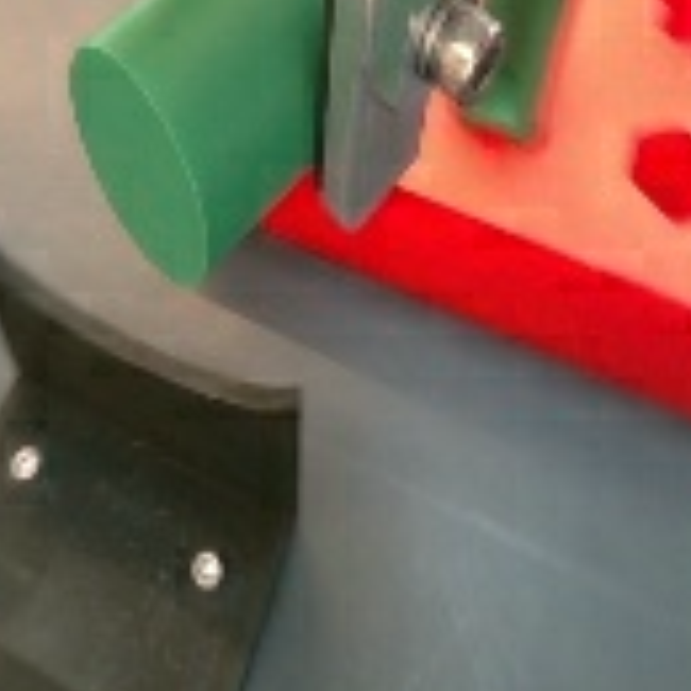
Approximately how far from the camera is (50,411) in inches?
12.42

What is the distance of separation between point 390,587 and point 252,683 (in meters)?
0.055

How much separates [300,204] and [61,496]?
129mm

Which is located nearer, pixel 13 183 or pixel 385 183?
pixel 385 183

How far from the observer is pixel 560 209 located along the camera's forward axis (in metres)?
0.313

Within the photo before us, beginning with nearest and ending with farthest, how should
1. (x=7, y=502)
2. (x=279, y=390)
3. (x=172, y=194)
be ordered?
(x=172, y=194) → (x=279, y=390) → (x=7, y=502)

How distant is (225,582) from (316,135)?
0.186m

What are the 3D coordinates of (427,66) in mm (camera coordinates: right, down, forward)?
(11, -29, 115)

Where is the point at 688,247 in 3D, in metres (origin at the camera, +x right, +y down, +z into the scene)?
(0.121, -0.027, 0.311)

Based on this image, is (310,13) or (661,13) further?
(661,13)

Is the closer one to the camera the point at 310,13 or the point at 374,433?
the point at 310,13

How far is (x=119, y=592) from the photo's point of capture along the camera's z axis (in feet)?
0.955

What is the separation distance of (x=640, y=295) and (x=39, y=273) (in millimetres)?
239

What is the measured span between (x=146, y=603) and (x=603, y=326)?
0.605ft

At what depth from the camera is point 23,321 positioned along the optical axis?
0.930ft

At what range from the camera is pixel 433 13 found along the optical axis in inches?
4.45

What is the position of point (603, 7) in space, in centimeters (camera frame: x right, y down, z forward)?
(10.8, -10.7, 35.6)

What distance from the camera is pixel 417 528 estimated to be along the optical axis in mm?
316

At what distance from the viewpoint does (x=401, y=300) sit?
35.3 cm

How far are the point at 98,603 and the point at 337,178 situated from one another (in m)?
0.197

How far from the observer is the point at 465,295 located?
0.342 meters

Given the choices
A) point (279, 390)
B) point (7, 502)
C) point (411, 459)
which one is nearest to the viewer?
point (279, 390)

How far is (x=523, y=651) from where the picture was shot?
11.89 inches
